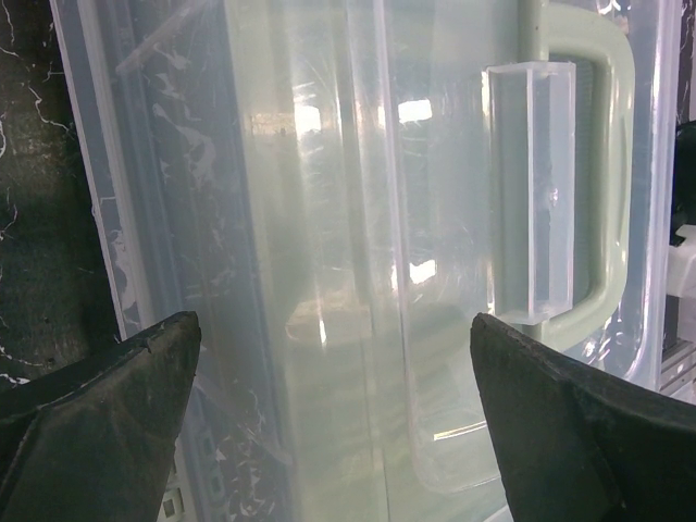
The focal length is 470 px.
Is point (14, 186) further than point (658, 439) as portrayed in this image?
Yes

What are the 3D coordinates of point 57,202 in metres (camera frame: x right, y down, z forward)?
(-0.161, -0.032, 0.256)

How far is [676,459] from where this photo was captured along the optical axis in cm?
5.8

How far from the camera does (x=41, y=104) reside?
0.246m

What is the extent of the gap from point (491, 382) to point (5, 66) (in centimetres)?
27.4

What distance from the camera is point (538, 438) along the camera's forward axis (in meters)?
0.098

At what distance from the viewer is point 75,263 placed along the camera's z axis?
0.265 meters

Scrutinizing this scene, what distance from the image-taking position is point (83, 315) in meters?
0.271

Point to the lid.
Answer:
(323, 163)

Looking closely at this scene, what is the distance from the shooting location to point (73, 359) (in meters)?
0.271

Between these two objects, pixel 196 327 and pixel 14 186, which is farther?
pixel 14 186

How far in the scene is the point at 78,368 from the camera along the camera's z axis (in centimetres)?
9.4

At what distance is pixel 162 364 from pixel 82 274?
18.6 centimetres

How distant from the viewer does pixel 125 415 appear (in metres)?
0.097

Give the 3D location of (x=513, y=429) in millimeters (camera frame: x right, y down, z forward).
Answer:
(39, 40, 111)

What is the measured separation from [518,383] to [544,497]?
0.080ft

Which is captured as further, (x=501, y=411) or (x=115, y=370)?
(x=501, y=411)

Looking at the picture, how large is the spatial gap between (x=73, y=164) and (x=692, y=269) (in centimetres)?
44.9
